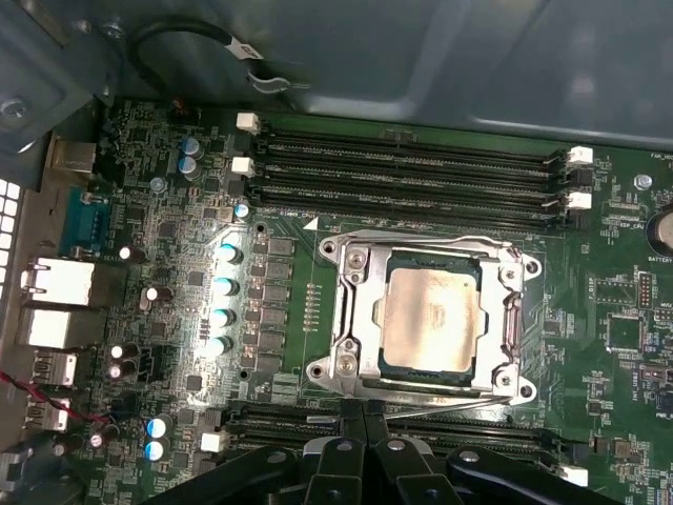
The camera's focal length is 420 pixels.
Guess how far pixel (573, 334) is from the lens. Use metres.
Close to 0.189m.

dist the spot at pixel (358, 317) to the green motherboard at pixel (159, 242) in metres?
My estimate is 0.096m.

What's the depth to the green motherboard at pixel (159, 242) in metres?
Somewhere near 0.190m.

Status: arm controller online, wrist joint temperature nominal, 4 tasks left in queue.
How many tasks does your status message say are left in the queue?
There are 4 tasks left in the queue.

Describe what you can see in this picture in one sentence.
A black gripper reaches in from the bottom edge over a green motherboard, which has a silvery processor in a metal socket frame, black memory slots above and below it, and ports along the left side.

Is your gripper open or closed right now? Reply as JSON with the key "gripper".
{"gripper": "closed"}

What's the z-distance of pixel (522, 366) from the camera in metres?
That's 0.187m.

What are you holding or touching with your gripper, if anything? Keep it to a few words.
Nothing that can be seen

